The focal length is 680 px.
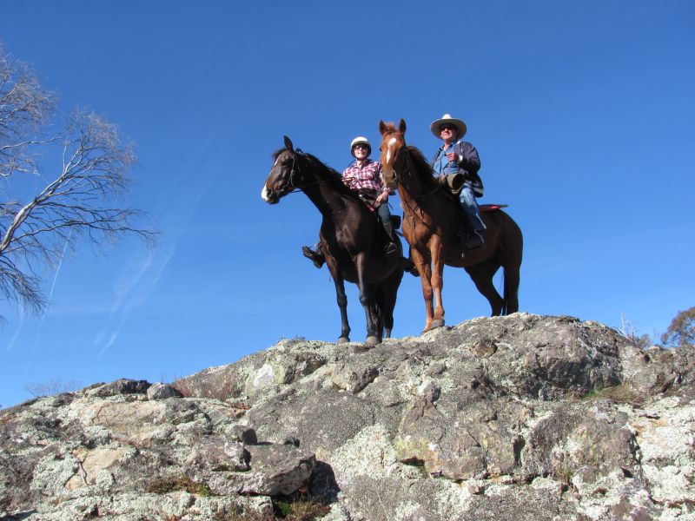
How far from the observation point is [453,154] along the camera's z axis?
33.9ft

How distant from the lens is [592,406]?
6180mm

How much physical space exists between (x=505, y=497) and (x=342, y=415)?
198 centimetres

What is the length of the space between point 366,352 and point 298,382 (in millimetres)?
980

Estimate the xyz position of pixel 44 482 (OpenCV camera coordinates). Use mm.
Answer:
(-2695, 1976, 6035)

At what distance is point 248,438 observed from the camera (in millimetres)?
6504

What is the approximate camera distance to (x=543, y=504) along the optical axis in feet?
17.4

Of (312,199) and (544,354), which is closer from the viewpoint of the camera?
(544,354)

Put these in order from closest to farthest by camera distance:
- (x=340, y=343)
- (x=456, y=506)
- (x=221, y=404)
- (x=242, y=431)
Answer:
(x=456, y=506) → (x=242, y=431) → (x=221, y=404) → (x=340, y=343)

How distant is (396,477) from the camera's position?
5.93 metres

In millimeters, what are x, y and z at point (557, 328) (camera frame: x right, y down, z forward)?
(2265, 736, 7320)

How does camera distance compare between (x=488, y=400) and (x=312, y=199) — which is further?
(x=312, y=199)

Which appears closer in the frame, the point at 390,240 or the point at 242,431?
the point at 242,431

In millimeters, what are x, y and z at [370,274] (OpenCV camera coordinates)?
(372, 231, 10945)

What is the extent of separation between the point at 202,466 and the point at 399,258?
5932 millimetres

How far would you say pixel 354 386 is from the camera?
294 inches

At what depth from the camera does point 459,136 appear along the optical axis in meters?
10.9

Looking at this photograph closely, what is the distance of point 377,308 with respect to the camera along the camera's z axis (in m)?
11.9

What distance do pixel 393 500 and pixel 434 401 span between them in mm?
1164

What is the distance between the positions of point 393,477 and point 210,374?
4.00 metres

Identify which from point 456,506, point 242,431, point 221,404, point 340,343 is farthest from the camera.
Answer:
point 340,343

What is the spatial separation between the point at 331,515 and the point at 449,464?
3.57 ft

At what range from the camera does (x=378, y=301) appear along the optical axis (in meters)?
12.4
